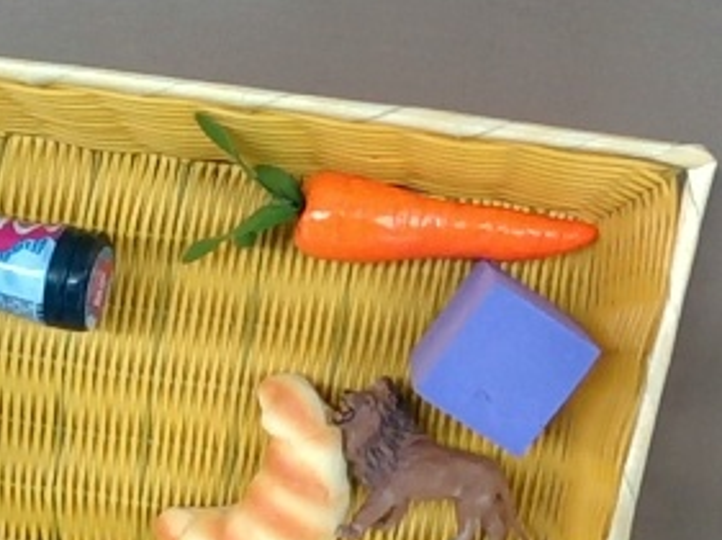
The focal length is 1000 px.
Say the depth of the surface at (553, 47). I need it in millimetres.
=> around 474 millimetres
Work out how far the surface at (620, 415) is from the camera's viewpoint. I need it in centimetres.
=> around 44.8 centimetres
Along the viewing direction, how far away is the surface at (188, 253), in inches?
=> around 19.1 inches
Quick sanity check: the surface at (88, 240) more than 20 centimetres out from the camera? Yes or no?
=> yes
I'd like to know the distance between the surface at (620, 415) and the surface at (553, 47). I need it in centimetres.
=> around 17.6 centimetres
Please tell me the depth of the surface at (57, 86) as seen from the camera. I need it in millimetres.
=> around 434 millimetres
